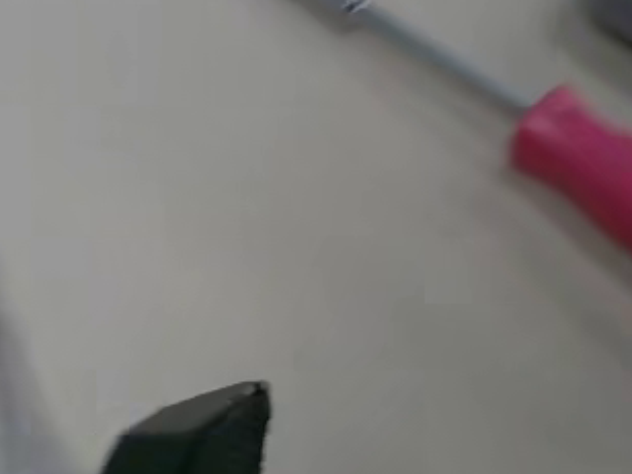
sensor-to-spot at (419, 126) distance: 221 mm
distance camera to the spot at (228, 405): 89 mm
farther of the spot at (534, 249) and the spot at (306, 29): the spot at (306, 29)
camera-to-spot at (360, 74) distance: 232 mm
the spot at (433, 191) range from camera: 210 mm
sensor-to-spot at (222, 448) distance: 82 mm
